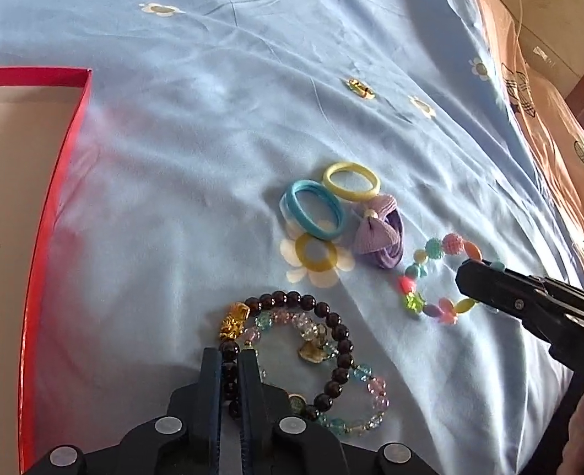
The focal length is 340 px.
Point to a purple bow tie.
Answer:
[378, 230]

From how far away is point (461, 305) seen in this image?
173 mm

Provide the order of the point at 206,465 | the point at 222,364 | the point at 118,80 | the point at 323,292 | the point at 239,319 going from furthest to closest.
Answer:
the point at 118,80
the point at 323,292
the point at 239,319
the point at 222,364
the point at 206,465

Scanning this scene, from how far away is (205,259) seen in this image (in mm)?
153

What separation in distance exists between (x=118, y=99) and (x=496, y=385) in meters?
0.310

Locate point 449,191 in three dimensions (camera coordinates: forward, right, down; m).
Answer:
(0.291, 0.147, -0.044)

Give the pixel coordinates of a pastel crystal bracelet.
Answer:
(363,410)

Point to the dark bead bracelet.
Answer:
(328,341)

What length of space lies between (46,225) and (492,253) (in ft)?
1.005

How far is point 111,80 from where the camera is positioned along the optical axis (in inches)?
7.82

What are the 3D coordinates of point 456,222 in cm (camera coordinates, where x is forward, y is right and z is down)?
(26.2, 13.9, -1.5)

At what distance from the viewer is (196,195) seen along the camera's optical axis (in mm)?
173

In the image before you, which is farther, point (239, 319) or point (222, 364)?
point (239, 319)

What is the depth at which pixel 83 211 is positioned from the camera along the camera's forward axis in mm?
141

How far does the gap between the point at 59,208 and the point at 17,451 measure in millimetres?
113

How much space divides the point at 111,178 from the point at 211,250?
0.068m

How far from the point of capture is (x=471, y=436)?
0.142m

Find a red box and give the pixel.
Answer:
[44,241]

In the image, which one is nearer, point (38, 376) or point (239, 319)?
point (38, 376)

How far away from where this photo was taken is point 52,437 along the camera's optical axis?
81 mm

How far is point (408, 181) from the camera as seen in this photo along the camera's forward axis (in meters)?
0.268
